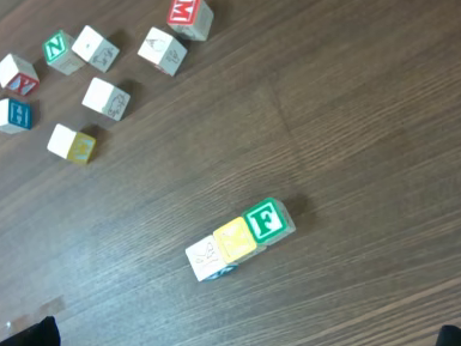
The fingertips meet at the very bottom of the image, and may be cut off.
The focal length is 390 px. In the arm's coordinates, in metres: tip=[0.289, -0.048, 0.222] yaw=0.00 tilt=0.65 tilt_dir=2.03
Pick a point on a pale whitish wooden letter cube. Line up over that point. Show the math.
Pale whitish wooden letter cube: pixel (104, 99)
Going straight down, the gripper lands at: (341, 285)
Gap right in the image ≈ -0.223 m
Gap up in the image ≈ 0.176 m
Image right, in the arm's axes = (cos(yaw), sin(yaw)) = (cos(0.00), sin(0.00)) = (1.000, 0.000)
Image up, in the arm's axes = (-sin(yaw), cos(yaw)) = (0.000, 1.000)
Move = gap right × image right + gap up × image up = -0.223 × (1.000, 0.000) + 0.176 × (0.000, 1.000) = (-0.223, 0.176) m
Target = tip + move = (0.289, -0.048) + (-0.223, 0.176) = (0.066, 0.128) m
Distance to move = √((-0.223)² + 0.176²) = 0.284 m
Lined up before moving (within 0.02 m)? 0.284 ≥ 0.02, so no
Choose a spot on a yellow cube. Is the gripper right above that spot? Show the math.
Yellow cube: pixel (238, 248)
Going straight down, the gripper lands at: (341, 285)
Gap right in the image ≈ -0.078 m
Gap up in the image ≈ 0.029 m
Image right, in the arm's axes = (cos(yaw), sin(yaw)) = (cos(0.00), sin(0.00)) = (1.000, 0.000)
Image up, in the arm's axes = (-sin(yaw), cos(yaw)) = (0.000, 1.000)
Move = gap right × image right + gap up × image up = -0.078 × (1.000, 0.000) + 0.029 × (0.000, 1.000) = (-0.078, 0.029) m
Target = tip + move = (0.289, -0.048) + (-0.078, 0.029) = (0.211, -0.019) m
Distance to move = √((-0.078)² + 0.029²) = 0.083 m
Lined up (within 0.02 m)? 0.083 ≥ 0.02, so no
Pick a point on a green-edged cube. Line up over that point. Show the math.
Green-edged cube: pixel (267, 218)
Going straight down, the gripper lands at: (341, 285)
Gap right in the image ≈ -0.053 m
Gap up in the image ≈ 0.052 m
Image right, in the arm's axes = (cos(yaw), sin(yaw)) = (cos(0.00), sin(0.00)) = (1.000, 0.000)
Image up, in the arm's axes = (-sin(yaw), cos(yaw)) = (0.000, 1.000)
Move = gap right × image right + gap up × image up = -0.053 × (1.000, 0.000) + 0.052 × (0.000, 1.000) = (-0.053, 0.052) m
Target = tip + move = (0.289, -0.048) + (-0.053, 0.052) = (0.236, 0.004) m
Distance to move = √((-0.053)² + 0.052²) = 0.074 m
Lined up before moving (within 0.02 m)? 0.074 ≥ 0.02, so no
